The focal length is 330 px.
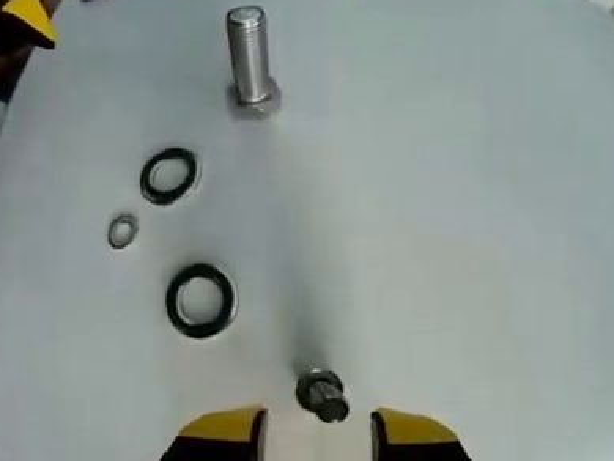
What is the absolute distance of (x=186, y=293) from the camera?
0.481ft

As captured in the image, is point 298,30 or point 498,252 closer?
point 498,252

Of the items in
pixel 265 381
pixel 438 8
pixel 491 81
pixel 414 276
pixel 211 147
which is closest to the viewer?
pixel 265 381

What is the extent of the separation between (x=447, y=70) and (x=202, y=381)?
25.7 cm

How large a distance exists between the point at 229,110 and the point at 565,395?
0.262m

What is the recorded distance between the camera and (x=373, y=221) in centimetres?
16.4

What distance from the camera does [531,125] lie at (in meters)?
0.202

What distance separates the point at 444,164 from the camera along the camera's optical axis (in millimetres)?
180

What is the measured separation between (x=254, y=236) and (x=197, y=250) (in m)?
0.029

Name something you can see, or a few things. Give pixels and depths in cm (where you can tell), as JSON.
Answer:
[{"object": "large bolt", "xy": [247, 59], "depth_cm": 15.0}, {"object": "small bolt", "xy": [320, 390]}]

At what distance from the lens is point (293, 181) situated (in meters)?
0.171

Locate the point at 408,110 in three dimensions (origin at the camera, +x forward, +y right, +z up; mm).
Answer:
(194, 63, 76)

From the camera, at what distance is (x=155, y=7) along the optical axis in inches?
9.61

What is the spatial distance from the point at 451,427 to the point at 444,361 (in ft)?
0.109

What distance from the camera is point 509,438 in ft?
0.406

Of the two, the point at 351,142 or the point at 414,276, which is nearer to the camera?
the point at 414,276

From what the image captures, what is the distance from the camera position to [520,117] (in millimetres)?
204

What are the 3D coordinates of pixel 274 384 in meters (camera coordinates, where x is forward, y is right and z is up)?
(0.133, -0.014, -0.067)
